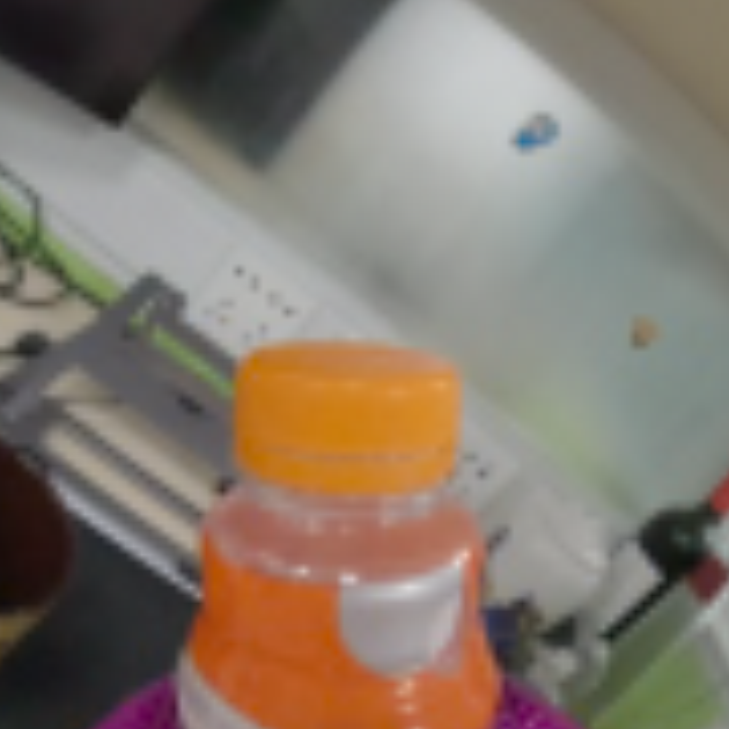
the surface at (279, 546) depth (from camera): 9 centimeters
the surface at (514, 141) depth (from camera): 57 centimeters
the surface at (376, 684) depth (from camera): 9 centimeters
